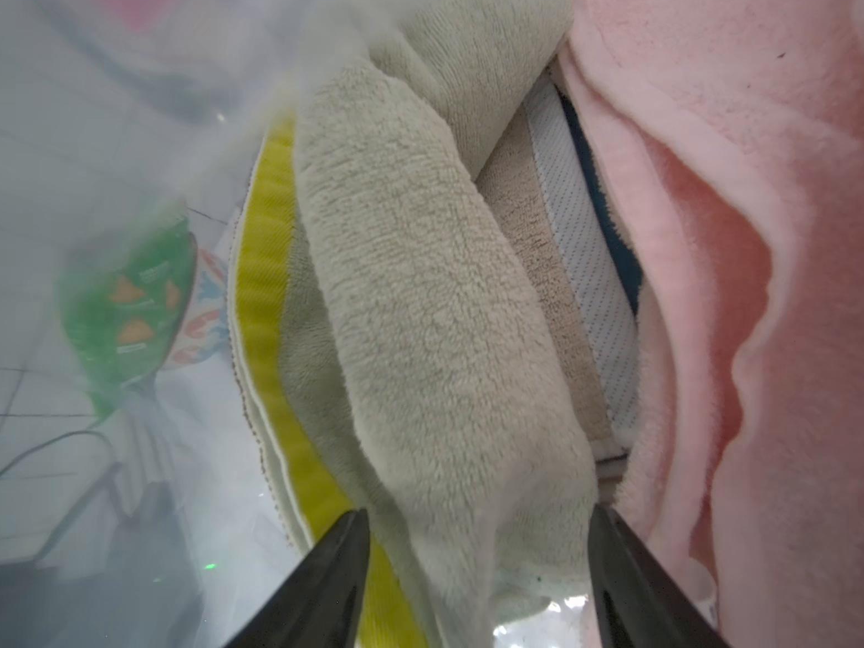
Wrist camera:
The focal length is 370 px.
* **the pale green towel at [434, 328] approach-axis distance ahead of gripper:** 25 millimetres
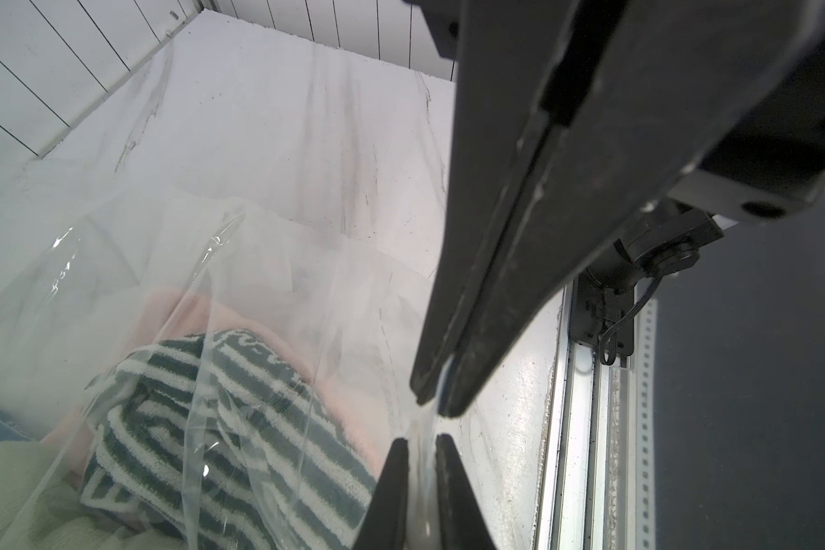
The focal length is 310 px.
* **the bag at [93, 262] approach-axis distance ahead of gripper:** 253 millimetres
